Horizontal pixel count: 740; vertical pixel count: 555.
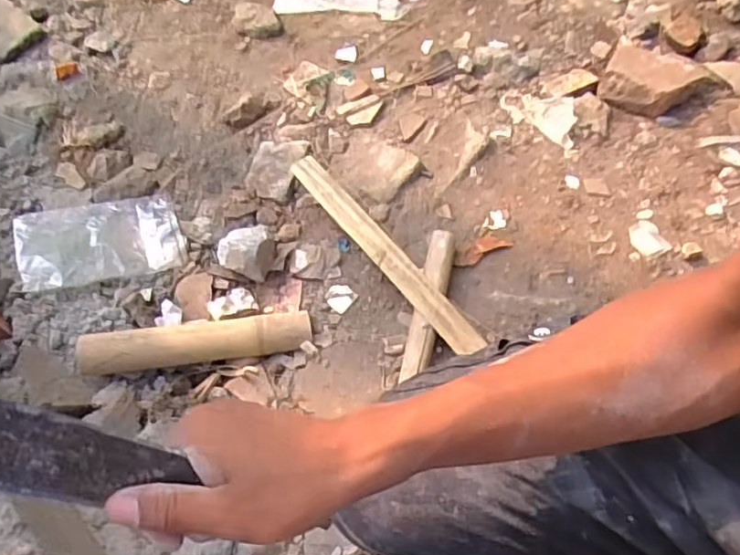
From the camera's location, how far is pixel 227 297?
83.8 centimetres

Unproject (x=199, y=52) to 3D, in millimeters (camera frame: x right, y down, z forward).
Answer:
(-319, -421, 1145)

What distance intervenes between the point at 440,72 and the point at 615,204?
0.39 m

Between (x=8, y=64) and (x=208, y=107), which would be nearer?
(x=208, y=107)

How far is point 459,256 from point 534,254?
0.11 m

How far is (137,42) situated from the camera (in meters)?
1.17

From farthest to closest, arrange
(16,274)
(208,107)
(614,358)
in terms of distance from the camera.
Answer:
(208,107), (16,274), (614,358)

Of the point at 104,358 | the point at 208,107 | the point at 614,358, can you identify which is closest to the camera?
the point at 614,358

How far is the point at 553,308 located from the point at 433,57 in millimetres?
555

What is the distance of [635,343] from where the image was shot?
338 mm

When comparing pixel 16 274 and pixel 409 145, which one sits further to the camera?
pixel 409 145

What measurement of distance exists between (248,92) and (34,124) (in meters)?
0.38

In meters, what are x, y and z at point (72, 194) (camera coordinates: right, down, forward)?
(-0.453, -0.126, 0.934)

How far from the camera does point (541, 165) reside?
934mm

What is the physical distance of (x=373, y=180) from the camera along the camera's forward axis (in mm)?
926

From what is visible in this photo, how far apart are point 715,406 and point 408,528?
0.699ft

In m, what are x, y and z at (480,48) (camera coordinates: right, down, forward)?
(0.197, -0.409, 1.092)

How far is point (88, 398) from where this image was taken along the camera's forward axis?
73.6 cm

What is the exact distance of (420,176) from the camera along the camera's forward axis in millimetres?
910

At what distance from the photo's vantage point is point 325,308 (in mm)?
832

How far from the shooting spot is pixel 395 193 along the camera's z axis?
899 millimetres

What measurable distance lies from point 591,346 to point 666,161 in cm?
69.5

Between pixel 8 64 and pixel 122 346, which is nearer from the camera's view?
pixel 122 346
